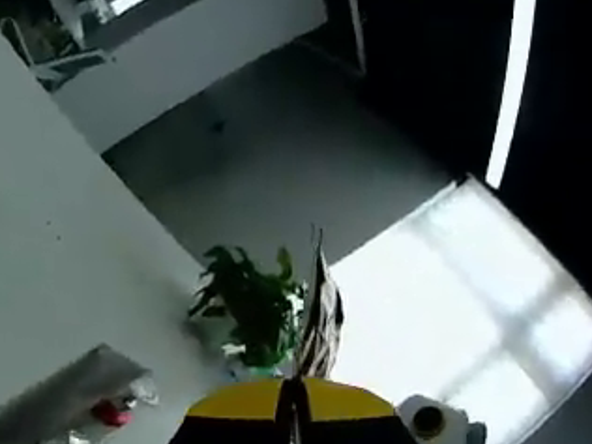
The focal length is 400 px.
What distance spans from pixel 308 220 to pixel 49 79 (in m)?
2.10

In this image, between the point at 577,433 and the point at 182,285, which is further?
the point at 577,433

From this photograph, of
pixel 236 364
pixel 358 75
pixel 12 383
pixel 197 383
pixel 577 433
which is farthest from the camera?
pixel 358 75

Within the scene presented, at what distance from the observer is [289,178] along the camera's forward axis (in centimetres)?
331.8

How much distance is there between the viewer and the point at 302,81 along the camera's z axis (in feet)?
12.85

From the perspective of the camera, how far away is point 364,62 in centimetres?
338.1

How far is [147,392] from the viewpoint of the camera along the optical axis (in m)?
0.30

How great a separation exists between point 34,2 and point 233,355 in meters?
2.63

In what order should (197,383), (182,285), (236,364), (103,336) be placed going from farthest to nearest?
(182,285) > (236,364) > (197,383) > (103,336)

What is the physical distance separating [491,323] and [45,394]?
269.2 cm

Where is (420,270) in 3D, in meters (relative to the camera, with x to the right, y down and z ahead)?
(0.888, 0.353, 2.718)

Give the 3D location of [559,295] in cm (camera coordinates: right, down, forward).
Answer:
(187.5, 54.6, 233.9)

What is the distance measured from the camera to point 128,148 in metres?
3.87

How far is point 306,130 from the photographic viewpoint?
3557 millimetres

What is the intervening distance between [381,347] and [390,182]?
1.32 m

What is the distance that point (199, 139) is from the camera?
3.74m

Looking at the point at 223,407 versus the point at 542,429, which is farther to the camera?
the point at 542,429

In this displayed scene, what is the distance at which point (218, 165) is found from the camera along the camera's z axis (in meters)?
3.52

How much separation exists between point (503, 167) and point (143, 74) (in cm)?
274.8

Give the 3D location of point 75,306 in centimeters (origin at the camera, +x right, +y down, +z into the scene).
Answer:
(-35.3, 14.1, 56.0)

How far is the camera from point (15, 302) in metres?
0.41

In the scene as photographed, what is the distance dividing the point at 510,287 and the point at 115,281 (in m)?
2.57

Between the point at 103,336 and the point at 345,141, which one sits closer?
the point at 103,336
